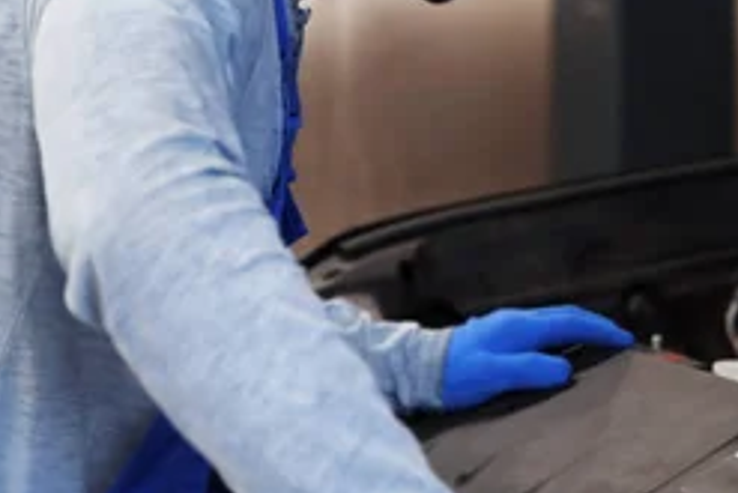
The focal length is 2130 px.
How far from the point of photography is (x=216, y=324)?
1.16 metres

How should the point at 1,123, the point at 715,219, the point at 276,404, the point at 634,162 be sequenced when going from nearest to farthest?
the point at 276,404 < the point at 1,123 < the point at 715,219 < the point at 634,162

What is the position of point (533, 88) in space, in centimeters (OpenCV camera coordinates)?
(27, -26, 356)

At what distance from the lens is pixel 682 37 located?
11.2ft

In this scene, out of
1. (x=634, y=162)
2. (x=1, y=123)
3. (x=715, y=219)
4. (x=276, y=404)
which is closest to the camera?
(x=276, y=404)

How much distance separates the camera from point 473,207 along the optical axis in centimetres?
216

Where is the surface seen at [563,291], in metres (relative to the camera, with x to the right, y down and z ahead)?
(0.20, 0.05, 2.14)

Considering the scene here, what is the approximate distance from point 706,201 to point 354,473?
4.10 ft

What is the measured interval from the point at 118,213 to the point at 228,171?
7 centimetres

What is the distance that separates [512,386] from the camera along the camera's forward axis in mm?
1628

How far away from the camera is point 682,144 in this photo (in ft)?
11.4

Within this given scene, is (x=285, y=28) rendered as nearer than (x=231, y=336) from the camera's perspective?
No

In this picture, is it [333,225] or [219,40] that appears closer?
[219,40]

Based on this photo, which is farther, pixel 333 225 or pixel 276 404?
pixel 333 225

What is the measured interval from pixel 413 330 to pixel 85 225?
546 mm

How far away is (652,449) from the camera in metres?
1.52

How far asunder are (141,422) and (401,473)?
35 centimetres

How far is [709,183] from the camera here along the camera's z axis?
2353 mm

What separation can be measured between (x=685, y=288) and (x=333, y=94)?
4.30 feet

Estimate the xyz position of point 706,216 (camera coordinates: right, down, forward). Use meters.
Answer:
(0.37, -0.03, 2.32)

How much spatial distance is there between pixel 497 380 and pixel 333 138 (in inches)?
73.7

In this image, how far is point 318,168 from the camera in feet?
11.4

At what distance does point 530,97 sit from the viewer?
11.7 ft
